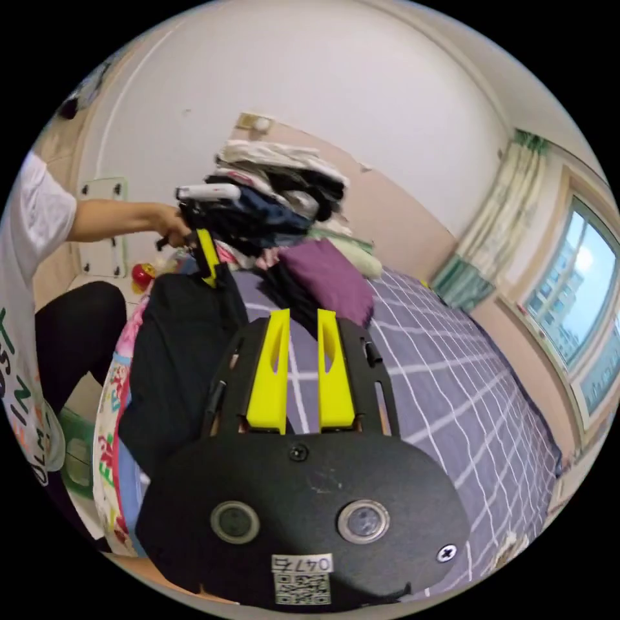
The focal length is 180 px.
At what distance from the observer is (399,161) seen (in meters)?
0.798

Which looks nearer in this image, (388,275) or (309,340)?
(309,340)

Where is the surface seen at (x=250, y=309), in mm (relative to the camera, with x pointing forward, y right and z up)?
(401, -137, 8)

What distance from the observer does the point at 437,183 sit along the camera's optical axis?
90.4 cm

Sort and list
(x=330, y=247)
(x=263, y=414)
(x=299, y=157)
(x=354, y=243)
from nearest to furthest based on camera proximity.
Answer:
1. (x=263, y=414)
2. (x=299, y=157)
3. (x=330, y=247)
4. (x=354, y=243)

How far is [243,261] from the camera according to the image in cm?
48.2

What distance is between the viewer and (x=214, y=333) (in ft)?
0.988

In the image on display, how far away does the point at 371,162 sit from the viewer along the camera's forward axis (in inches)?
31.17

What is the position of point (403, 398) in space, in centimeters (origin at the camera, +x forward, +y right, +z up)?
(38.0, 22.4, -20.5)

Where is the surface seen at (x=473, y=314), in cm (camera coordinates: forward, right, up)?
(121.9, 143.4, -0.8)

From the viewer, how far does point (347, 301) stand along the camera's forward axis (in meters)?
0.437

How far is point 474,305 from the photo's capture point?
3.976 ft

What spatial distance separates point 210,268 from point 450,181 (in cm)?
163.3

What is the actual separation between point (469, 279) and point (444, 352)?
3.032 feet

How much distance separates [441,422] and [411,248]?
1.247 m

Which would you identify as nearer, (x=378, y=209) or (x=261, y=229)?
(x=261, y=229)

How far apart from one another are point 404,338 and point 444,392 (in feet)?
0.748

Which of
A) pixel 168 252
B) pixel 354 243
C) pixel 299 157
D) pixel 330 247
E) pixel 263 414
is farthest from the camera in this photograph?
pixel 168 252

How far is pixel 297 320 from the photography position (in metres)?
0.434

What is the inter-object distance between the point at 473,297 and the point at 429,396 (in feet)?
4.415

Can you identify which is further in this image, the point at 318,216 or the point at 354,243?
the point at 354,243

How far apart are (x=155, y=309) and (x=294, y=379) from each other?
0.292 meters

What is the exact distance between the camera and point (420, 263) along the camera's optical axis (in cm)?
132.5
